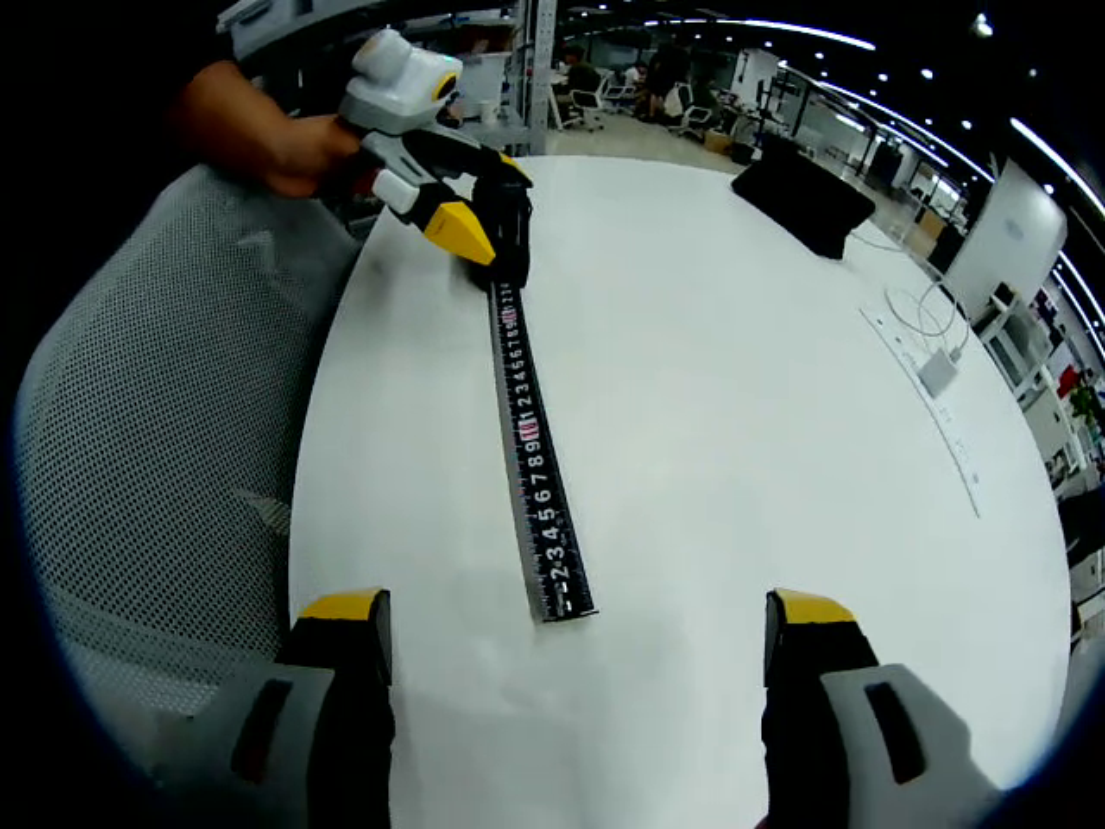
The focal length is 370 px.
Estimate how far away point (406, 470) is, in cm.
19.4
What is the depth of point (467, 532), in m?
0.18
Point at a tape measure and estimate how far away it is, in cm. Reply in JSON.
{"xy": [555, 570], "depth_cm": 15.6}
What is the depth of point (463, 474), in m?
0.20
